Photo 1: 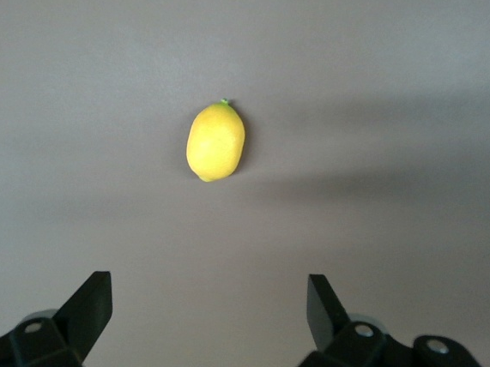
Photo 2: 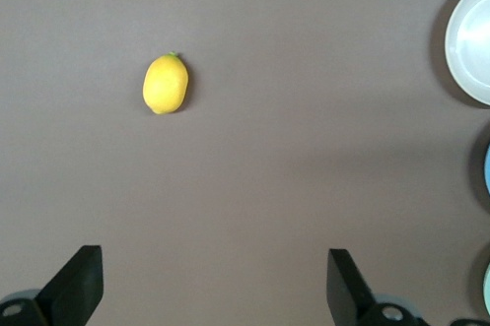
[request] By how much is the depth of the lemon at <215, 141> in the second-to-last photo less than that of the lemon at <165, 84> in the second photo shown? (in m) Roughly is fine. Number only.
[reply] 0.19
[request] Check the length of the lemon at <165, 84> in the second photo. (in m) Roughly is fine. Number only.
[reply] 0.09
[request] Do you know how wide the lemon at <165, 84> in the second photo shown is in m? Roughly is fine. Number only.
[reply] 0.06
